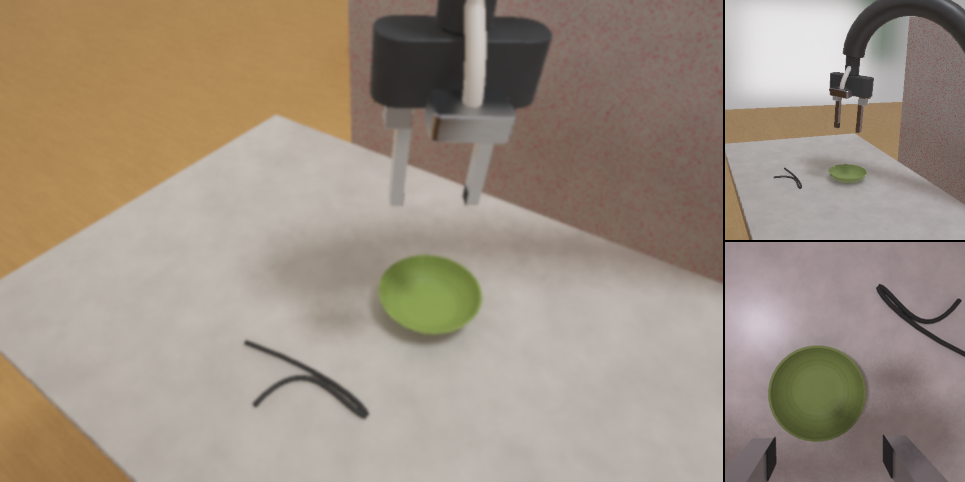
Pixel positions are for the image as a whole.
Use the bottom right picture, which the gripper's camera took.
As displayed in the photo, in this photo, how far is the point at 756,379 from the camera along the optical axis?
10.56 inches

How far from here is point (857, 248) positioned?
274 millimetres

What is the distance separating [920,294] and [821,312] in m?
0.141

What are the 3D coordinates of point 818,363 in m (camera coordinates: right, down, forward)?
(-0.036, 0.002, 0.272)

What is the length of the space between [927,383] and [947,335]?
0.076m

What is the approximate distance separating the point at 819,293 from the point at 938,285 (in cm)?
16.8

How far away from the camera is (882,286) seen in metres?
0.275

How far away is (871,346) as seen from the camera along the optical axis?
0.285 m

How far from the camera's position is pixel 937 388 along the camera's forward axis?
0.302 m

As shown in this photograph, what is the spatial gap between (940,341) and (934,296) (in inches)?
2.54

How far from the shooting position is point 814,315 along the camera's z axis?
27.2 centimetres

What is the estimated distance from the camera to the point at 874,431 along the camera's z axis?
0.966ft

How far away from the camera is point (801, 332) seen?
272 mm

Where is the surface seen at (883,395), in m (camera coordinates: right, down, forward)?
(0.055, 0.048, 0.292)

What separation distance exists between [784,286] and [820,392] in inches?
6.03

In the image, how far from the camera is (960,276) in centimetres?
29.5

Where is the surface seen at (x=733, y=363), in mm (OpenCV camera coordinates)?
(-153, 2, 263)
